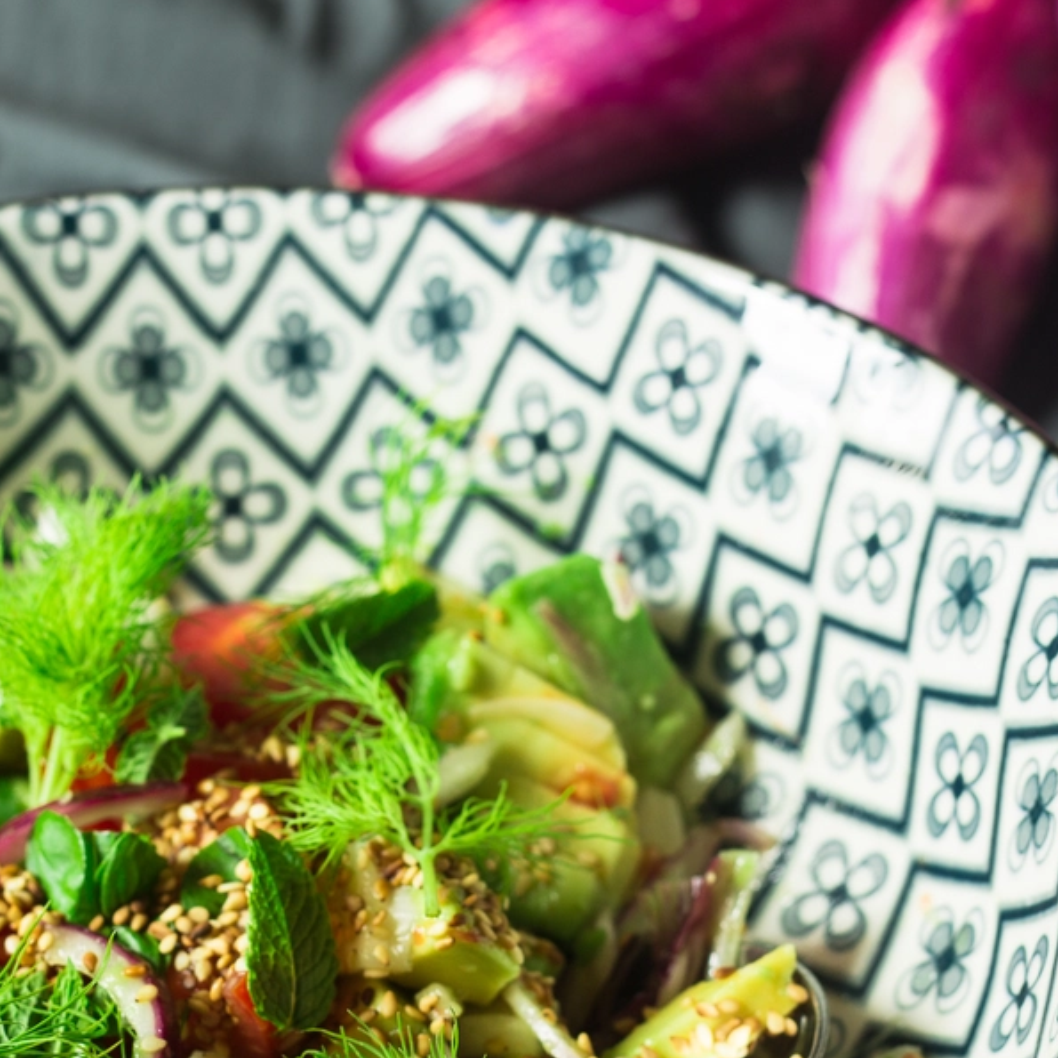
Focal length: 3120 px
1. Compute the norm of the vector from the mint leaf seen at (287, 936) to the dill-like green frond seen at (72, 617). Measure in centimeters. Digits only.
7.3
